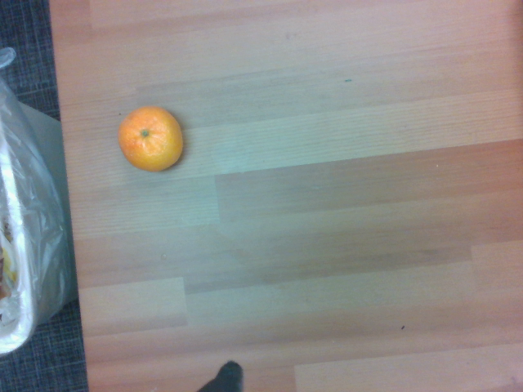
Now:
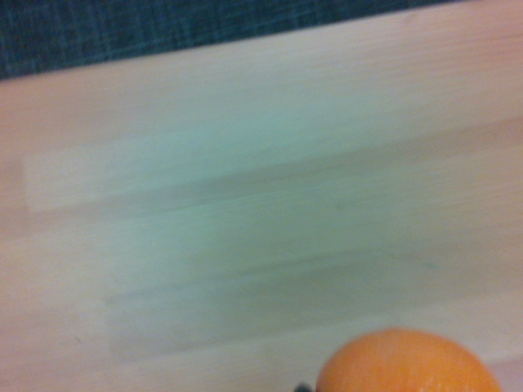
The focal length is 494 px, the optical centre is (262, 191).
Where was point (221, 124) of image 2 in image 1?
out of view
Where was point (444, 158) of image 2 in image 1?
[363, 17]
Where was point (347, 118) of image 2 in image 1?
out of view
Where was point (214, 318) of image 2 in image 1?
[206, 111]
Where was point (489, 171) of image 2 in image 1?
[392, 28]
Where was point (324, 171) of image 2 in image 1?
[284, 21]
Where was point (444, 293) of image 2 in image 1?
[357, 107]
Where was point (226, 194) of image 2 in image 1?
[220, 32]
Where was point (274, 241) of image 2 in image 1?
[248, 64]
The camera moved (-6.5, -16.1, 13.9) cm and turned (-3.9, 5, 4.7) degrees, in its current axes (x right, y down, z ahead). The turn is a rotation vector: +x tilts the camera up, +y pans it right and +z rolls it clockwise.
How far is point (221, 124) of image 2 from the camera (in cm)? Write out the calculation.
Same point in image 1: out of view, so can't triangulate
Depth by eye ≈ 27.3 cm
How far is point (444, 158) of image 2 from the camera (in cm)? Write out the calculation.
Same point in image 1: (363, 17)
Lens distortion: small
With the camera's turn undone = (363, 17) rotated by (3.9, -5, -4.7) degrees = (305, -25)
Shift in y = -25 - 158 = -183 px
Pixels from centre = -25 - 191 = -216 px
Depth = (focal length * move down - pixels from centre * move ahead) / shift = (494 * (-16.1) - (-216) * 13.9) / (-183) = (-7953.4 - (-3002.4)) / (-183) = -4951 / (-183) = 27.1 cm
